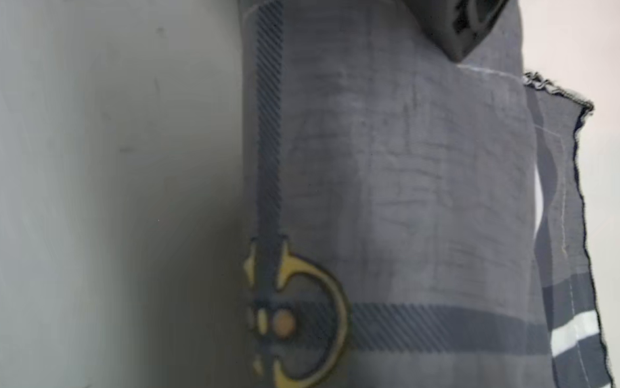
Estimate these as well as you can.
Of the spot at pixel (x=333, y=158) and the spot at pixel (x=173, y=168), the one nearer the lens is the spot at pixel (x=333, y=158).
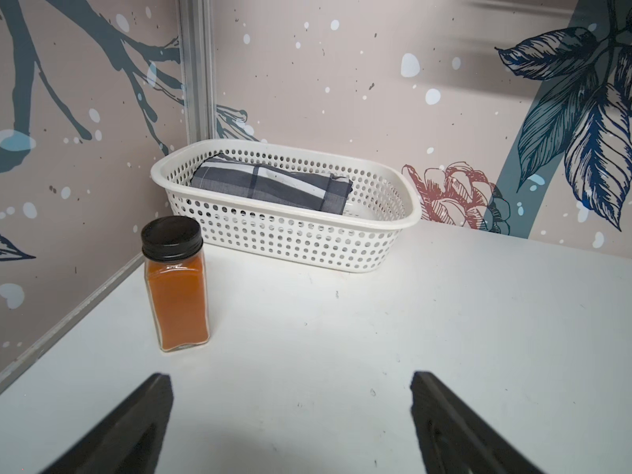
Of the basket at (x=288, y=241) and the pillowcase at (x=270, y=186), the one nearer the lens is the basket.
